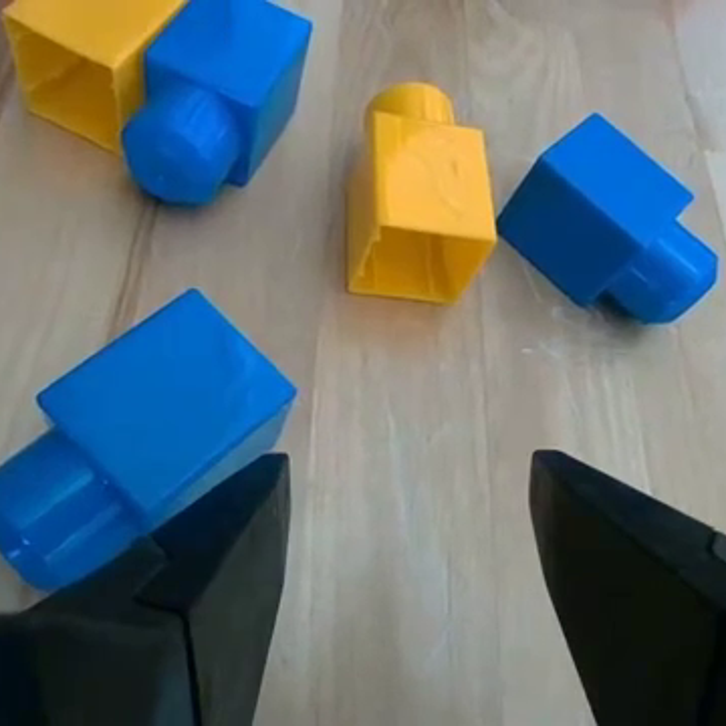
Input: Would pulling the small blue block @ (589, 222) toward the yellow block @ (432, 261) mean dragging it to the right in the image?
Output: no
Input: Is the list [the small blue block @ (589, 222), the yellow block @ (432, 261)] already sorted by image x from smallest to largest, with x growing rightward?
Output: no
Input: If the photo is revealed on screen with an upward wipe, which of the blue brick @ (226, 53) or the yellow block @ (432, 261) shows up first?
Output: the yellow block
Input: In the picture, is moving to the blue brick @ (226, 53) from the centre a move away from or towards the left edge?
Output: towards
